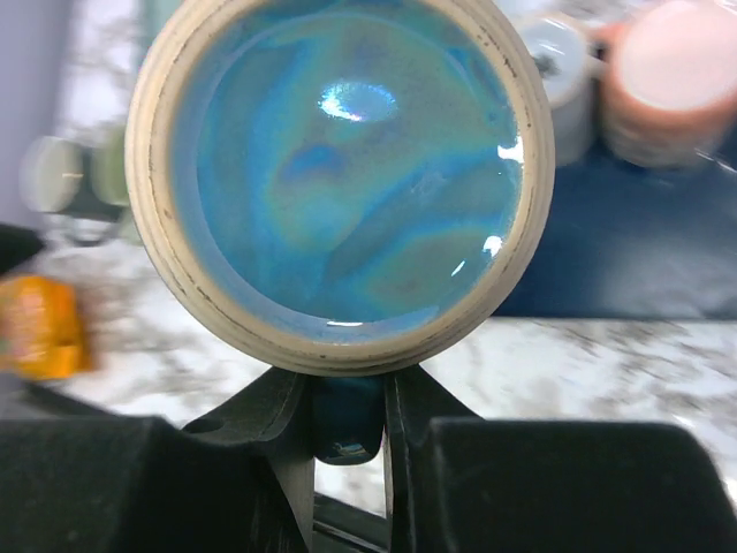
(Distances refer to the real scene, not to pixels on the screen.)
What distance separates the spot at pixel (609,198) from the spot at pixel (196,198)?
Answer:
~35.1 cm
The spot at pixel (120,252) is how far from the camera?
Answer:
~59.4 cm
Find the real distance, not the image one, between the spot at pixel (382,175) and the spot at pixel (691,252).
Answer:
~33.4 cm
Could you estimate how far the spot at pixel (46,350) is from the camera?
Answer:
~56.2 cm
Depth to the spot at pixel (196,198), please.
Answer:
~8.0 cm
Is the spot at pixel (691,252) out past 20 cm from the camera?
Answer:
Yes
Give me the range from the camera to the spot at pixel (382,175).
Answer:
~8.3 cm
